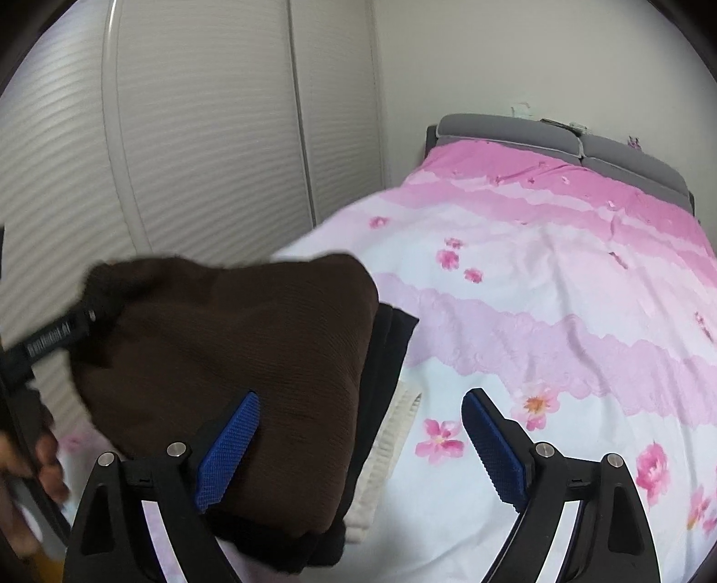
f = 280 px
Based on this photo, what's the distance between the pink floral cover located at 562,325 and the point at 192,114?
Approximately 1154 millimeters.
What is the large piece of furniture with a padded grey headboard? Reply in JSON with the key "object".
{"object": "bed"}
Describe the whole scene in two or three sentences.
A bedroom is seen from behind two black gripper fingers with blue pads. Folded dark brown, black and cream fabric items are held at the left, in front of a bed with a floral cover. Pale ridged closet doors stand along the left side, and a plain light wall is at the back.
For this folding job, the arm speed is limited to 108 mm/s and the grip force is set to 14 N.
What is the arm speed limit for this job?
108 mm/s
is the point at 400,130 more distant from the lens than the pink floral cover located at 562,325
True or false?
true
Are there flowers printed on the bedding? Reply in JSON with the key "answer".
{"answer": "yes"}
